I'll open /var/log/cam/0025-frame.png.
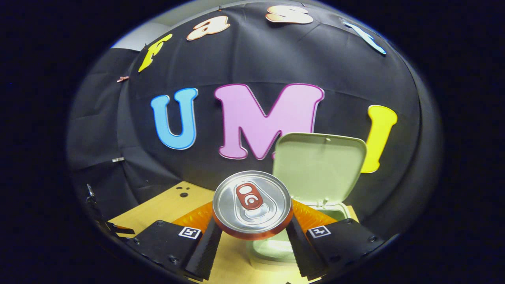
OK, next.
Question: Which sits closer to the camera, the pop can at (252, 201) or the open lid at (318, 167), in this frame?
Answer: The pop can.

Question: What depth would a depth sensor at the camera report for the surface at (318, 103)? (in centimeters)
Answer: 31.7 centimeters.

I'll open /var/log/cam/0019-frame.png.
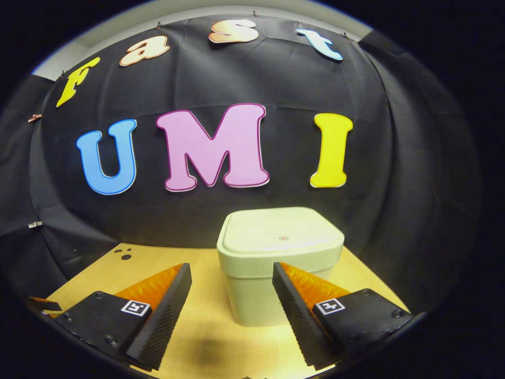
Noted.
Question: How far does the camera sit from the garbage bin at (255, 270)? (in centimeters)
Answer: 19.9 centimeters.

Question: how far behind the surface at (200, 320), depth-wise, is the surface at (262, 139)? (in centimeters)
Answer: 22.1 centimeters.

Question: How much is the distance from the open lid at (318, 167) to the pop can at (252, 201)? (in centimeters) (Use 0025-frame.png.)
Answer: 19.1 centimeters.

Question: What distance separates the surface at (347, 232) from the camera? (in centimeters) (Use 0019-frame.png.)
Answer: 66.7 centimeters.

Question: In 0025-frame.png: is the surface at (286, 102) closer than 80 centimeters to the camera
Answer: Yes.

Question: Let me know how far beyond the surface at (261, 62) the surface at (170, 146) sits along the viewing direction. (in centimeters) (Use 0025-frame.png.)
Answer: 23.0 centimeters.

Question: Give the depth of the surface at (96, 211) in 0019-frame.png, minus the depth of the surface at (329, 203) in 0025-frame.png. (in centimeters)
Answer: 29.2 centimeters.

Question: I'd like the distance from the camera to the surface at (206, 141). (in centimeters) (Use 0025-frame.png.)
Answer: 48.5 centimeters.

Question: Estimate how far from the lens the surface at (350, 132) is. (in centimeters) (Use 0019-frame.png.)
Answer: 51.3 centimeters.

